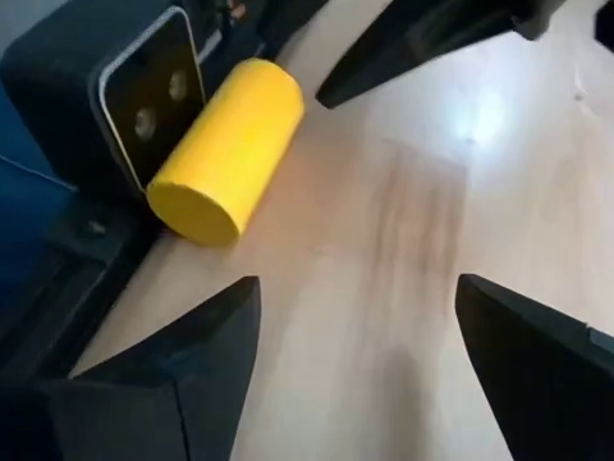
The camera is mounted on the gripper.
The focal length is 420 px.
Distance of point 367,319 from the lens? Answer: 12.9 cm
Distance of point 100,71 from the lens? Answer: 9.4 cm
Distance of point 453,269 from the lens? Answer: 14.2 cm
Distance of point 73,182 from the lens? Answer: 12.2 cm
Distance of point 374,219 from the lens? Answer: 15.0 cm
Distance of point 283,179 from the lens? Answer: 15.5 cm
